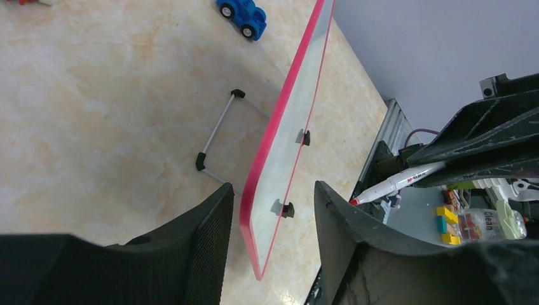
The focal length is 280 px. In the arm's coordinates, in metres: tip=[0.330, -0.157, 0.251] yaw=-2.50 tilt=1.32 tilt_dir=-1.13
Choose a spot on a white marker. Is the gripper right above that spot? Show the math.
White marker: at (403, 179)
Where the gripper would land: (262, 191)
Error right in the image: about 0.088 m
Error up in the image: about 0.014 m
Image right, in the arm's axes = (cos(yaw), sin(yaw)) = (cos(-2.50), sin(-2.50)) = (-0.801, -0.598)
Image up, in the arm's axes = (-sin(yaw), cos(yaw)) = (0.598, -0.801)
Move = error right * image right + error up * image up = 0.088 * (-0.801, -0.598) + 0.014 * (0.598, -0.801) = (-0.062, -0.064) m
New position = tip + move = (0.330, -0.157) + (-0.062, -0.064) = (0.268, -0.221) m
Length of the move = sqrt((-0.062)^2 + (-0.064)^2) = 0.089 m
Lined up (within 0.02 m)? 0.089 >= 0.02, so no
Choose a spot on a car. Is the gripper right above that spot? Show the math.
Car: at (253, 15)
Where the gripper would land: (262, 191)
Error right in the image: about 0.106 m (measured in the arm's xy plane; from this camera angle, the point appears left of the landing spot)
Error up in the image: about 0.375 m
Image right, in the arm's axes = (cos(yaw), sin(yaw)) = (cos(-2.50), sin(-2.50)) = (-0.801, -0.598)
Image up, in the arm's axes = (-sin(yaw), cos(yaw)) = (0.598, -0.801)
Move = error right * image right + error up * image up = 0.106 * (-0.801, -0.598) + 0.375 * (0.598, -0.801) = (0.139, -0.364) m
New position = tip + move = (0.330, -0.157) + (0.139, -0.364) = (0.469, -0.521) m
Length of the move = sqrt(0.139^2 + (-0.364)^2) = 0.390 m
Lined up (within 0.02 m)? 0.390 >= 0.02, so no
